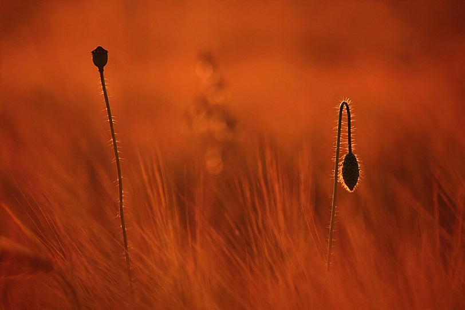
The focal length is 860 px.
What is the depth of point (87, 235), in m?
0.510
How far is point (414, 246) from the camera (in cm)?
52.2
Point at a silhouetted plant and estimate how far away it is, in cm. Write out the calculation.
Location: (100, 63)
Edge pixels: (98, 46), (131, 292)
Apparent span = sqrt((131 - 98)^2 + (292 - 46)^2) = 248 px
Real span: about 12.2 cm
Distance = focal length * real span / apparent span = 860 * 12.2 / 248 = 42.3 cm
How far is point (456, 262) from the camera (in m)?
0.495
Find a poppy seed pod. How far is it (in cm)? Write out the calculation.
Location: (350, 171)
Edge pixels: (350, 152), (350, 191)
Apparent span = 191 - 152 = 39 px
Real span: about 2.1 cm
Distance = focal length * real span / apparent span = 860 * 2.1 / 39 = 46.3 cm
